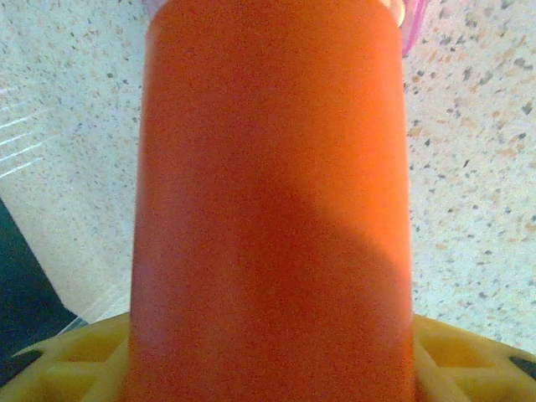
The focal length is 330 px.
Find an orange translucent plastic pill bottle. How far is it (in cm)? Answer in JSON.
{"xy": [272, 209], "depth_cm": 5.0}
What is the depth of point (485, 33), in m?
0.095
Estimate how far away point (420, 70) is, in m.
0.108
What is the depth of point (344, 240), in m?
0.051
